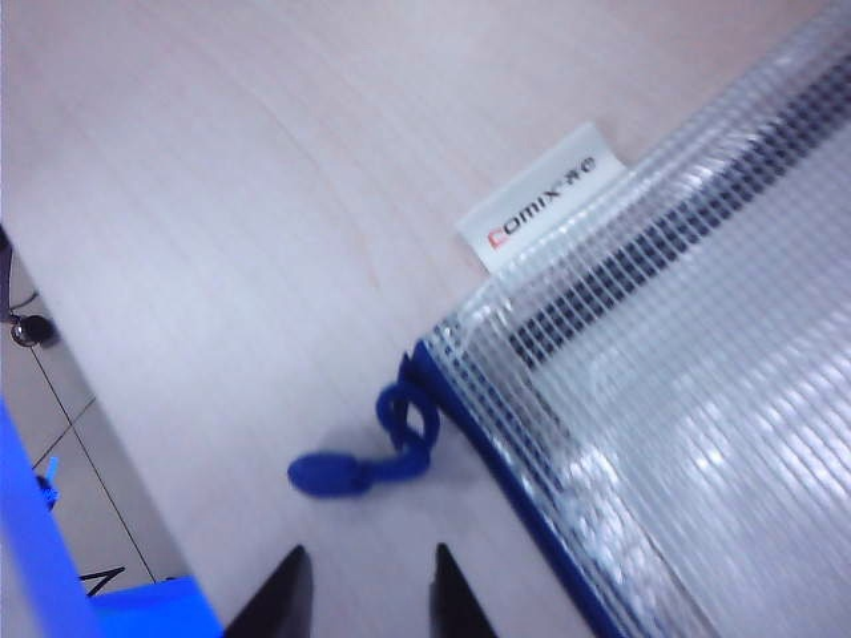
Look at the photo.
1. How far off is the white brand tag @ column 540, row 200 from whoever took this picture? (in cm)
15.9 centimetres.
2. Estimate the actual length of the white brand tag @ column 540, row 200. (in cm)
4.3 centimetres.
